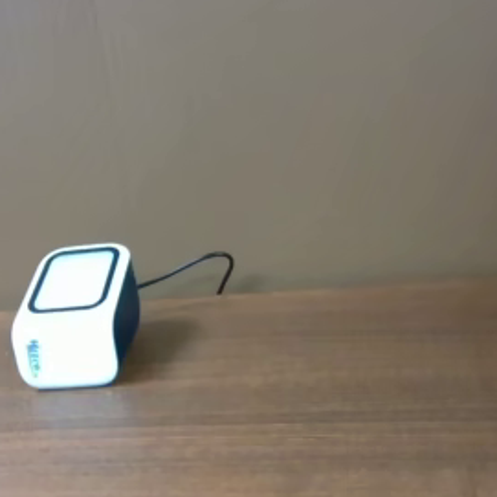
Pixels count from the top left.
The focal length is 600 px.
the white box-shaped scanner at (76, 325) width (real) - 10.1 cm.
the white box-shaped scanner at (76, 325) z-depth - 48.7 cm.
